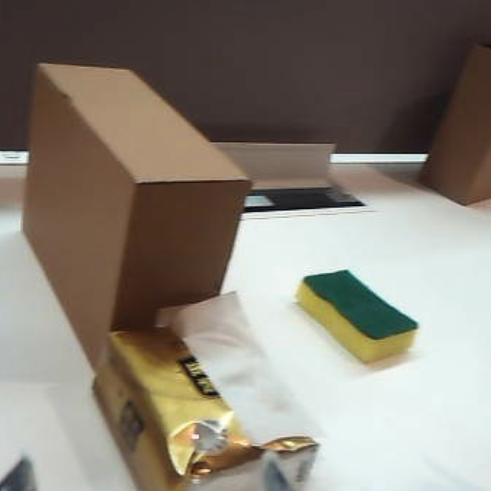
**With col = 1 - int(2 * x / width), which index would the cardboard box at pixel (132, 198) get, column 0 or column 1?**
column 1

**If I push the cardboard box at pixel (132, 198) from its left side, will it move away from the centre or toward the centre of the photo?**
toward the centre

